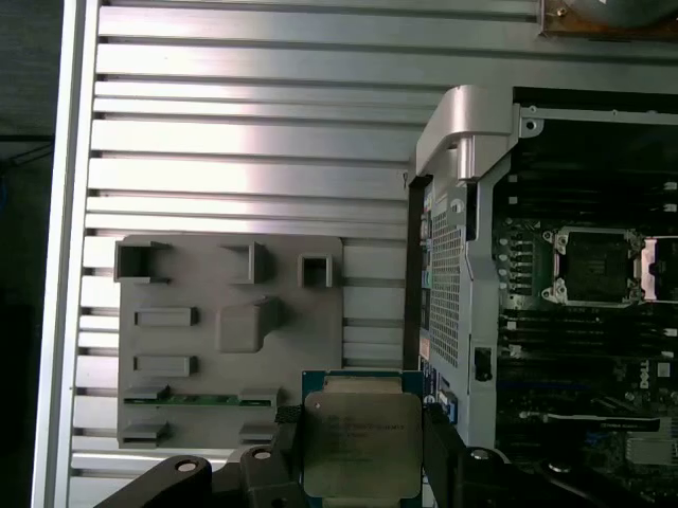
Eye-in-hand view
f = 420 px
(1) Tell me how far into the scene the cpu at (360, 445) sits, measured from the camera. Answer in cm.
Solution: Looks like 15.0 centimeters.
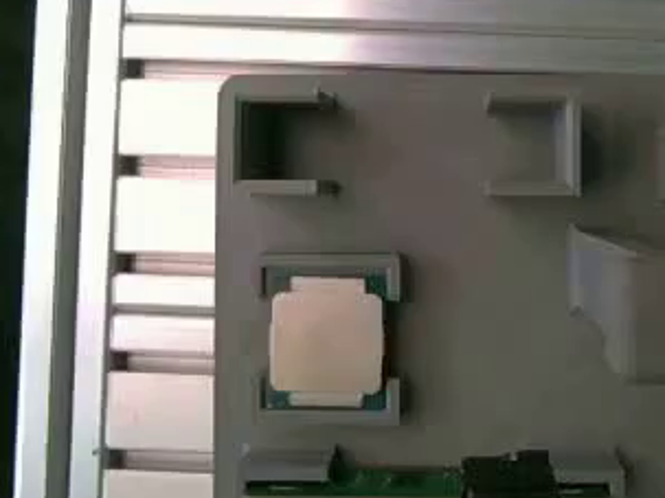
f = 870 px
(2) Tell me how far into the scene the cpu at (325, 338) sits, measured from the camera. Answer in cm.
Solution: Looks like 34.1 centimeters.
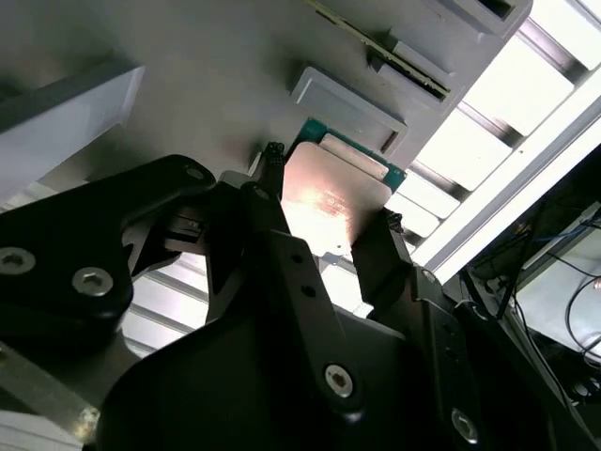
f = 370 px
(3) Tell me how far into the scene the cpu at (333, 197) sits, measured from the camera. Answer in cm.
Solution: Looks like 14.4 centimeters.
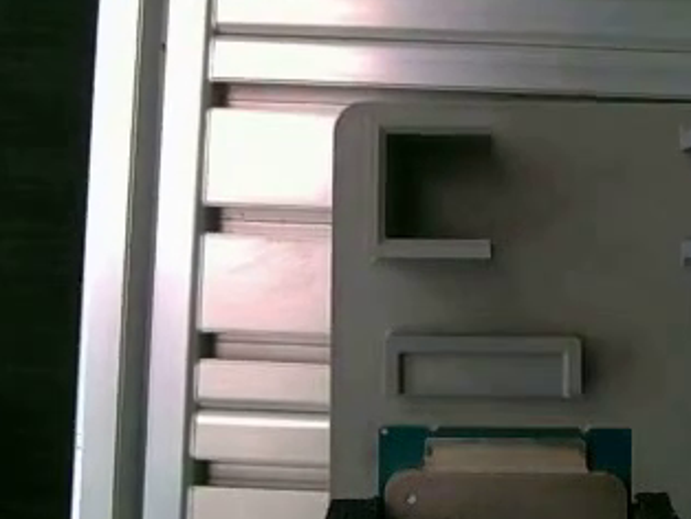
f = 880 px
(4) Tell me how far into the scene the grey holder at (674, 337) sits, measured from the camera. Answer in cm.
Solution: Looks like 26.1 centimeters.
